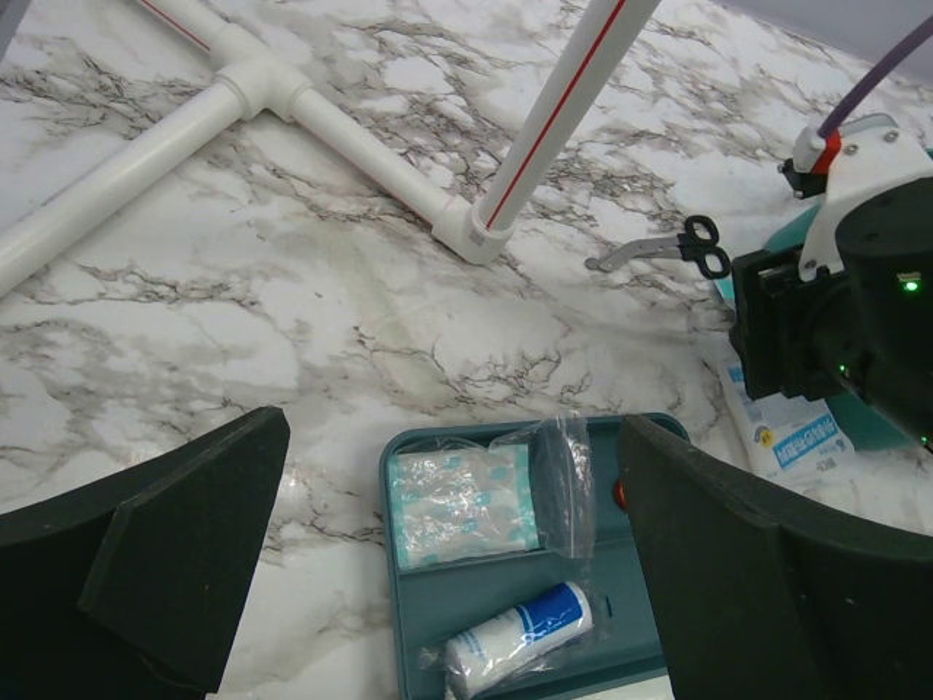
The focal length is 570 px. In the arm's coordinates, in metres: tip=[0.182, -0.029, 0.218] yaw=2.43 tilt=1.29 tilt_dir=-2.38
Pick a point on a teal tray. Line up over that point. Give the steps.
Teal tray: at (439, 601)
Where the gripper would land: (347, 520)
Error right in the picture ≈ 0.055 m
Error up in the picture ≈ -0.044 m
Picture right, in the arm's axes = (cos(yaw), sin(yaw)) = (cos(2.43), sin(2.43)) = (-0.757, 0.653)
Picture up, in the arm's axes = (-sin(yaw), cos(yaw)) = (-0.653, -0.757)
Move = error right × picture right + error up × picture up = 0.055 × (-0.757, 0.653) + (-0.044) × (-0.653, -0.757) = (-0.013, 0.069) m
New position = tip + move = (0.182, -0.029) + (-0.013, 0.069) = (0.169, 0.040) m
Length of the move = √((-0.013)² + 0.069²) = 0.070 m
Already lined up (within 0.02 m)? 0.070 ≥ 0.02, so no
